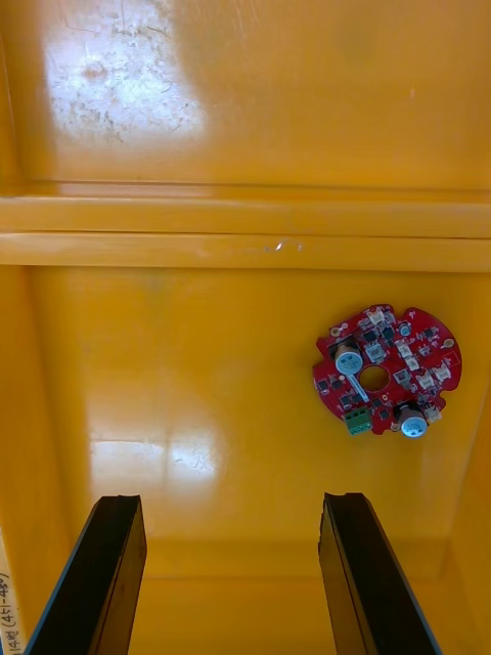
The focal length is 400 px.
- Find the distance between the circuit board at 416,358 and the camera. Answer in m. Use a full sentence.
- The estimated depth of the circuit board at 416,358 from the camera is 0.250 m.
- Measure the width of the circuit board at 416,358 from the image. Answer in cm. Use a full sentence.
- The real width of the circuit board at 416,358 is roughly 9.1 cm.
